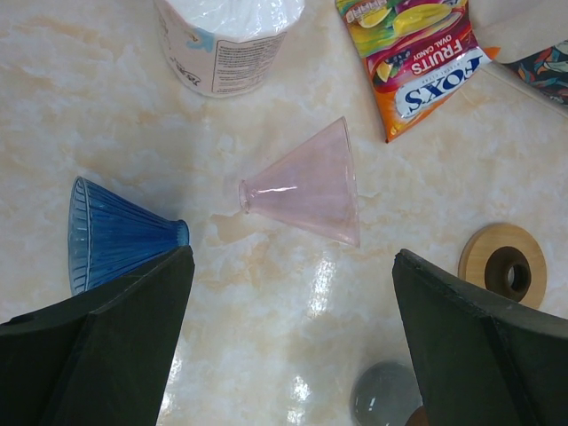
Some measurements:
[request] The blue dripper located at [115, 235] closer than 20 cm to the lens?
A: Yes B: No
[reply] B
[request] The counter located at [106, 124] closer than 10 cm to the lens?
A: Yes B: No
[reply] B
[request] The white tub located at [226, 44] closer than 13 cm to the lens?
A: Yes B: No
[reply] B
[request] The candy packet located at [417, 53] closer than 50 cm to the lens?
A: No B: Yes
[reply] B
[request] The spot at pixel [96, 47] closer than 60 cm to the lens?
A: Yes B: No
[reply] A
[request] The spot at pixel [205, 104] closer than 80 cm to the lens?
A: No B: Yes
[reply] B
